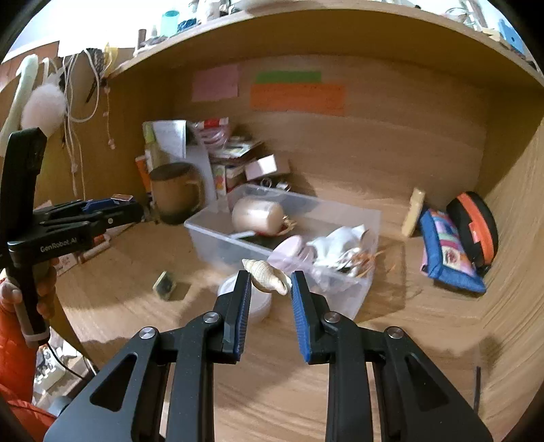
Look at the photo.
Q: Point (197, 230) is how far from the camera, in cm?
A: 27.7
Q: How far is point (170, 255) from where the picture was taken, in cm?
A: 33.9
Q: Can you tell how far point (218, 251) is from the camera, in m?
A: 0.282
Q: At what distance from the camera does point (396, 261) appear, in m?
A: 0.311
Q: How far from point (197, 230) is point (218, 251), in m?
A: 0.041
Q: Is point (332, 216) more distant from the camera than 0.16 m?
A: yes
